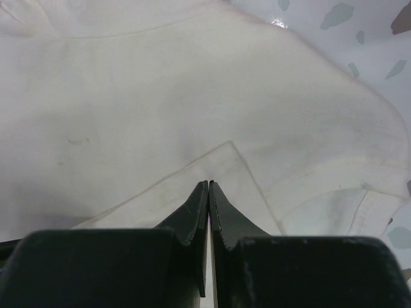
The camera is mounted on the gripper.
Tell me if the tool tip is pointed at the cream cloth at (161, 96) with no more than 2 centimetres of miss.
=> No
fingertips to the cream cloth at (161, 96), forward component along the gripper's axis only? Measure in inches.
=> 2.8 inches
